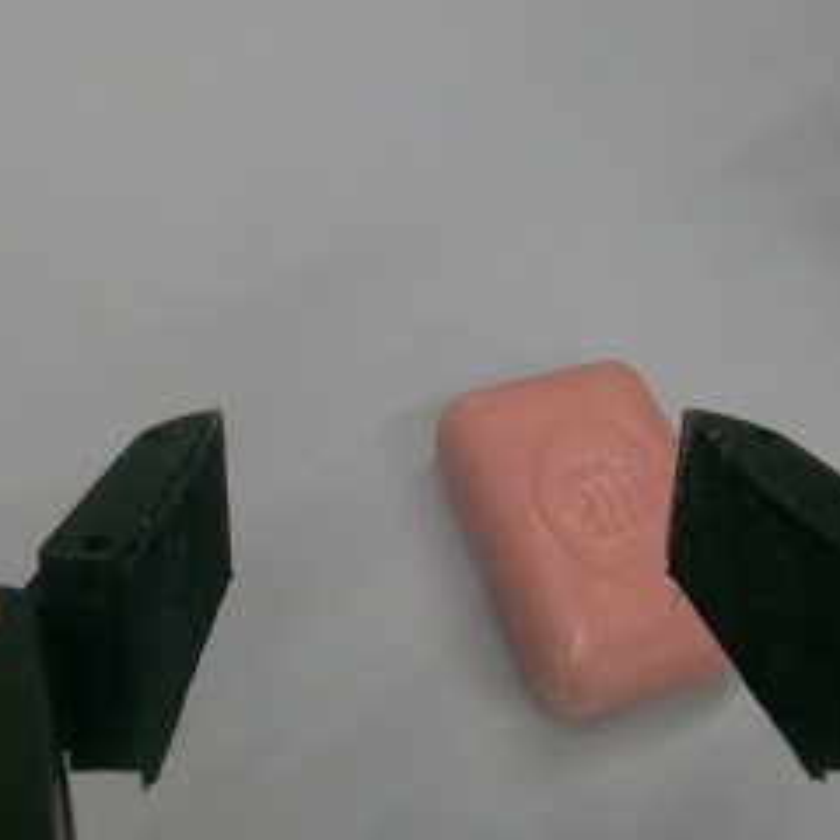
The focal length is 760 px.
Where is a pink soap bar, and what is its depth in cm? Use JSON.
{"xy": [558, 446], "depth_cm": 17.4}
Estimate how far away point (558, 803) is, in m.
0.158
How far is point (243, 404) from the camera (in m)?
0.211
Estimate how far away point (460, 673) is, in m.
0.172
